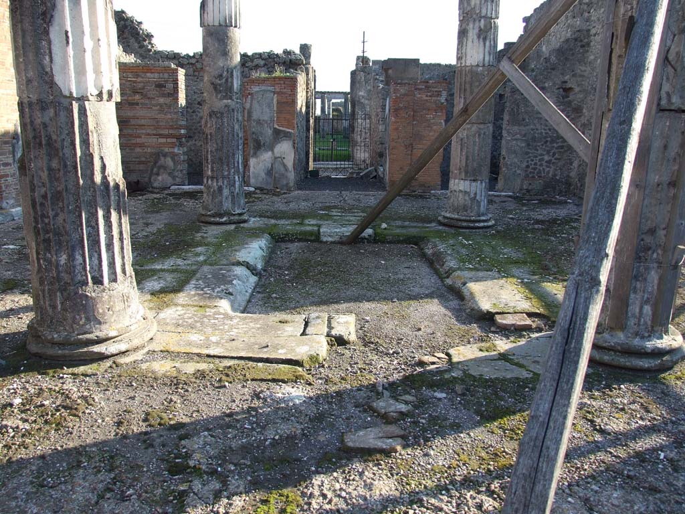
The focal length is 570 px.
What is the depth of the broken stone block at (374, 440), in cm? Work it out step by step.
Endpoints: (342, 442), (404, 442)
Real size: about 27.1 cm
Size in the image = 404 - 342 = 62 px
Depth = focal length * real size / size in the image = 570 * 27.1 / 62 = 249.1 cm
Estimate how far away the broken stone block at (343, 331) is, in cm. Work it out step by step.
Endpoints: (341, 314), (341, 344)
Real size: about 21.0 cm
Size in the image = 344 - 314 = 30 px
Depth = focal length * real size / size in the image = 570 * 21.0 / 30 = 399.0 cm
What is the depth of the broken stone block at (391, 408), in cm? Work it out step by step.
Endpoints: (370, 403), (406, 414)
Real size: about 18.1 cm
Size in the image = sqrt((406 - 370)^2 + (414 - 403)^2) = 38 px
Depth = focal length * real size / size in the image = 570 * 18.1 / 38 = 271.5 cm
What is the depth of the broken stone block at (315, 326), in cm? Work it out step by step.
Endpoints: (305, 325), (327, 325)
Real size: about 15.3 cm
Size in the image = 327 - 305 = 22 px
Depth = focal length * real size / size in the image = 570 * 15.3 / 22 = 396.4 cm
